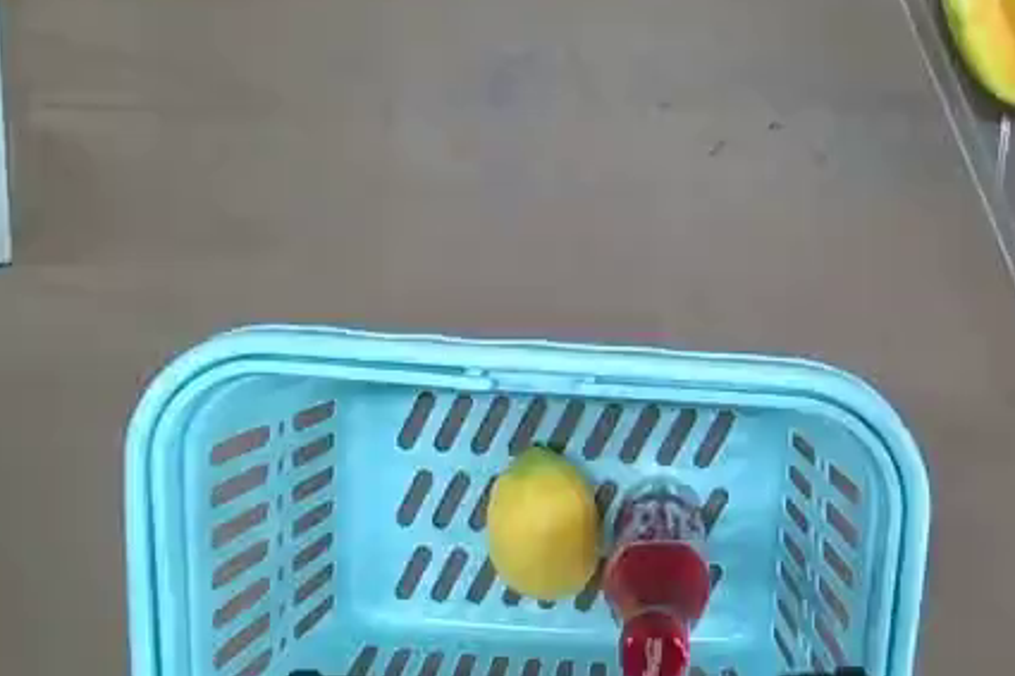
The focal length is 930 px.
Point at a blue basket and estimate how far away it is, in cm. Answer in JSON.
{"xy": [311, 466], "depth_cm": 49.9}
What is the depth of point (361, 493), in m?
0.55
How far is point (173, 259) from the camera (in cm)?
53.2
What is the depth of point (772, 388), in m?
0.36
